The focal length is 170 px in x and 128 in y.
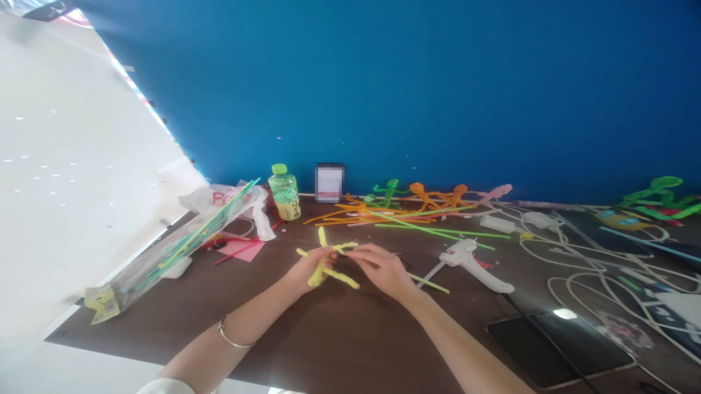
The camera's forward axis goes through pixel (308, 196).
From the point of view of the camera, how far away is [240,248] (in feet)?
1.347

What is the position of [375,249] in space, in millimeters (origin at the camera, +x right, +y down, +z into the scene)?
(116, 121, 302)

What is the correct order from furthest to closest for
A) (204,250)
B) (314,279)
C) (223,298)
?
1. (204,250)
2. (223,298)
3. (314,279)

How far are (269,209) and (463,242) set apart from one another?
1.578 ft

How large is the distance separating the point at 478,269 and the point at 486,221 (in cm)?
18.9

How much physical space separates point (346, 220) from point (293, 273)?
8.89 inches

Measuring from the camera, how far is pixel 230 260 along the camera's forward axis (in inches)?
15.36

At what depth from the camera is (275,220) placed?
0.487 m

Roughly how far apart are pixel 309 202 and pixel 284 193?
0.172 meters

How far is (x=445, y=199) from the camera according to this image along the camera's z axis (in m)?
0.496

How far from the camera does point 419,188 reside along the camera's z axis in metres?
0.475

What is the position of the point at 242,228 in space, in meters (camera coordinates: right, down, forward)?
(-0.183, 0.119, 0.482)

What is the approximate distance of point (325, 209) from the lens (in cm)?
52.1

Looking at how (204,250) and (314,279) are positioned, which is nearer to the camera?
(314,279)

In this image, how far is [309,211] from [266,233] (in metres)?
0.165

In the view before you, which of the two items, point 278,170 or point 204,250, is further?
point 204,250

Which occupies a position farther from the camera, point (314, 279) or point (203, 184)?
point (203, 184)

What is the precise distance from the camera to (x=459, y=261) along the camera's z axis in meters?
0.347

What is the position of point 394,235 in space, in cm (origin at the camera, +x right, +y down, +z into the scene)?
(21.1, 12.6, 42.8)

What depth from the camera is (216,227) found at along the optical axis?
0.407m

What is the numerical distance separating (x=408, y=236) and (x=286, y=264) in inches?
11.81

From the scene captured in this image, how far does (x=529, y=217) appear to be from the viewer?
457mm

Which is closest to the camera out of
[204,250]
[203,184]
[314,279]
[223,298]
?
[314,279]
